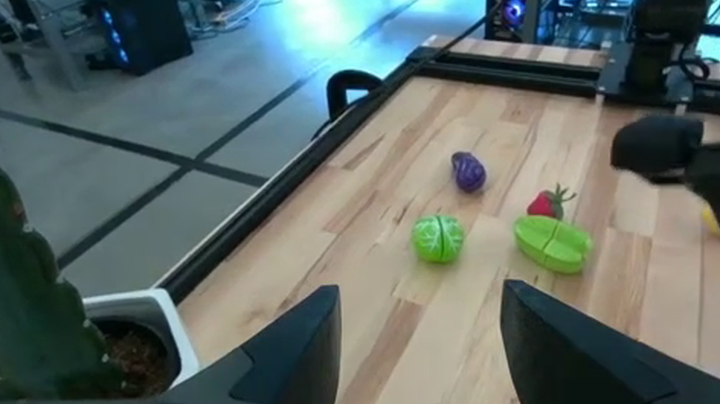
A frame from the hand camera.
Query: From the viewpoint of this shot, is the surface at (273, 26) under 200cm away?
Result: no
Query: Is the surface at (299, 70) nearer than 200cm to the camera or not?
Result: no
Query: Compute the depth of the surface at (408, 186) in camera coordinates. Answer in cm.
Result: 62cm
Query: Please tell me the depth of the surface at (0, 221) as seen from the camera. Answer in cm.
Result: 19cm
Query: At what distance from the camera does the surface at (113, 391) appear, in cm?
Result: 27cm
